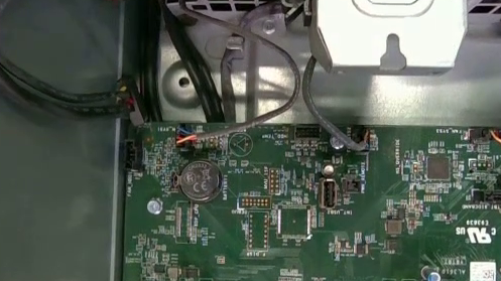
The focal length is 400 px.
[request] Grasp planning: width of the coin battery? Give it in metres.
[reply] 0.022 m.
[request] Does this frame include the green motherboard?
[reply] Yes.
